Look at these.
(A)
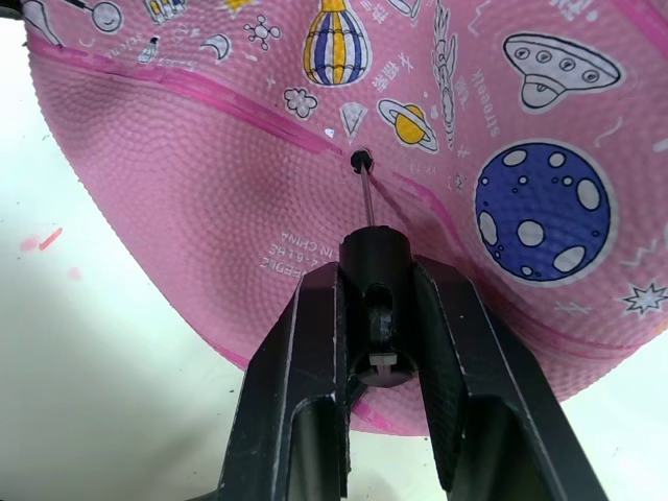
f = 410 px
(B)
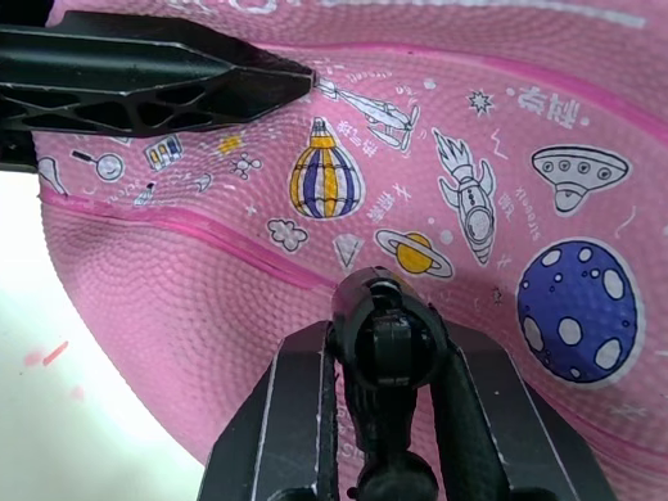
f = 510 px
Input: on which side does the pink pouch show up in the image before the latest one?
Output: Left
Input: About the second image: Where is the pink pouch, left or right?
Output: Right
